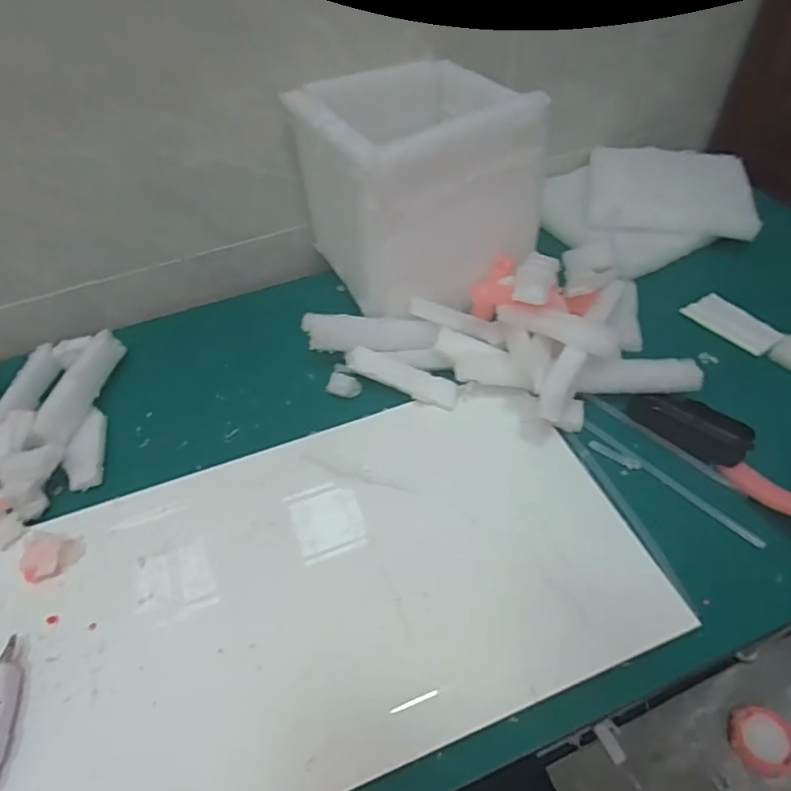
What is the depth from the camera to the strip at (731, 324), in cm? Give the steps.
Edges: (690, 303), (770, 348)
Actual size parallel to the image plane ≈ 10.8 cm
Size in pixels = √((770 - 690)² + (348 - 303)²) = 92 px
Focal length ≈ 560 px
Distance from the camera = focal length × actual size / size in pixels = 560 × 10.8 / 92 = 65.7 cm
